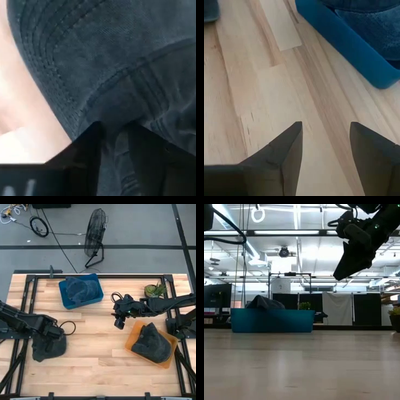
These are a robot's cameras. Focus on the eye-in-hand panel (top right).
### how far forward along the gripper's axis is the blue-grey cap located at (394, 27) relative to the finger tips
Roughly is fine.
18cm.

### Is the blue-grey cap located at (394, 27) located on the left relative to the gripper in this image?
No.

